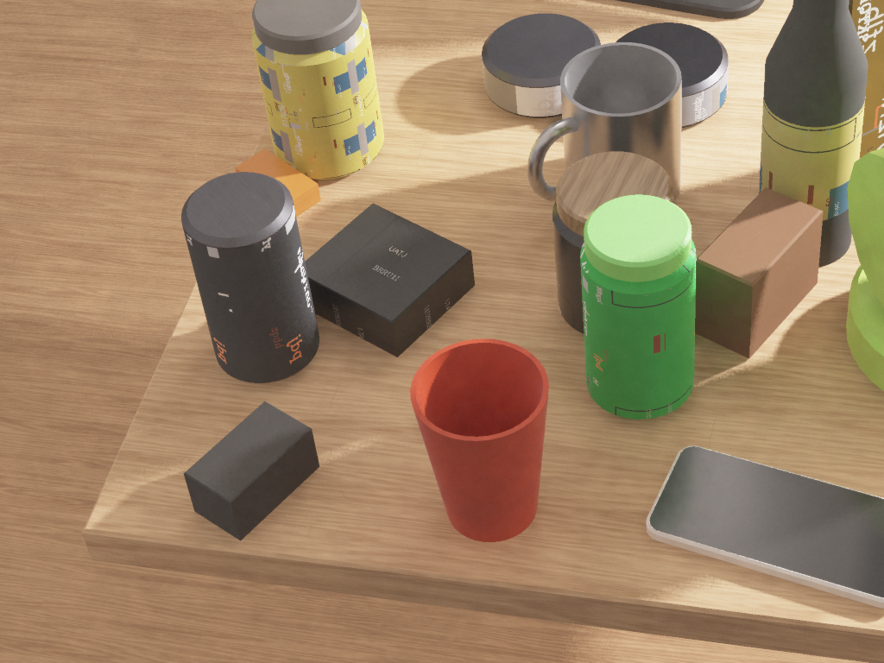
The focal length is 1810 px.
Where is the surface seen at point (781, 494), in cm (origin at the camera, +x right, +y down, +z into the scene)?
(19.0, 9.1, 101.3)

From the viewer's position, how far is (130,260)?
2534 millimetres

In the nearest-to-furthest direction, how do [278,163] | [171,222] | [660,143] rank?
[660,143] → [278,163] → [171,222]

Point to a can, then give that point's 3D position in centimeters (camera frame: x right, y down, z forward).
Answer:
(533, 62), at (6.4, -18.8, 126.8)

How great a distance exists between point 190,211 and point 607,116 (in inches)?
10.65

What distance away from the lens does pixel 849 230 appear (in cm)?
114.6

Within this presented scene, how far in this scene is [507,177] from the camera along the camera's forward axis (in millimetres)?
1238

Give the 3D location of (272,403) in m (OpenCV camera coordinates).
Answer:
(-0.104, 0.044, 1.108)

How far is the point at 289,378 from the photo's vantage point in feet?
3.681

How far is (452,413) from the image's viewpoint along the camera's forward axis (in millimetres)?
1014

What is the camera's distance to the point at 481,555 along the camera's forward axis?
1.012 meters

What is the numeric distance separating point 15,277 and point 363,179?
1.391 m

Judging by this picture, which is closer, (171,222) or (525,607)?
(525,607)

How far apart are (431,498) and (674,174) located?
0.963 ft

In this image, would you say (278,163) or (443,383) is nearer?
(443,383)

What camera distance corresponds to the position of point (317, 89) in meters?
1.190

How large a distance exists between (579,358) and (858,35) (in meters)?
0.257

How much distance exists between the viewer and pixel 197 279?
42.44 inches
